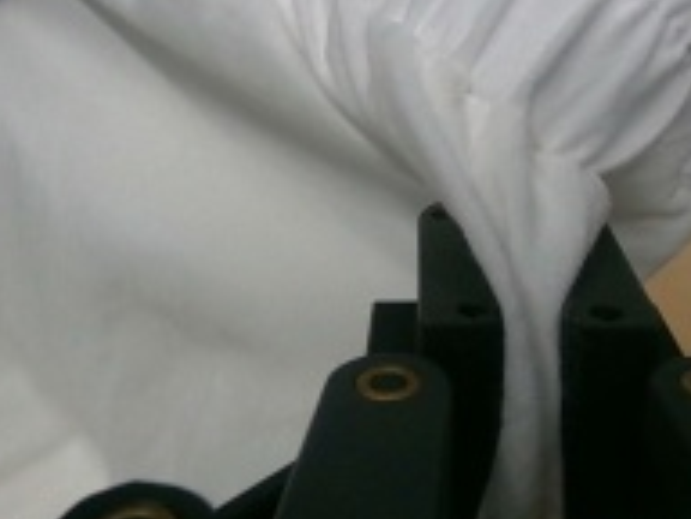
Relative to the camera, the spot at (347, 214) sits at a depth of 0.128 m.
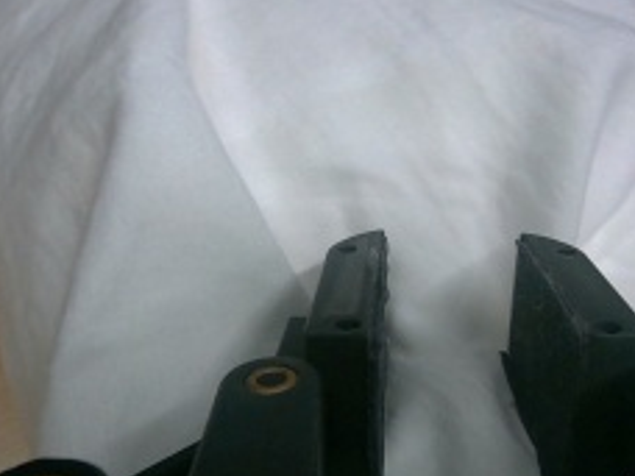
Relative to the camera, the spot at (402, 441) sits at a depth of 0.097 m.
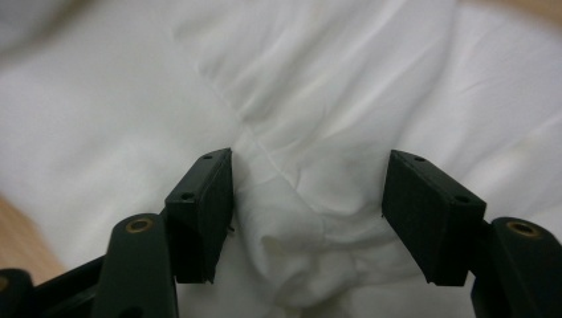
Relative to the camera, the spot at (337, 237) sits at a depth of 0.099 m.
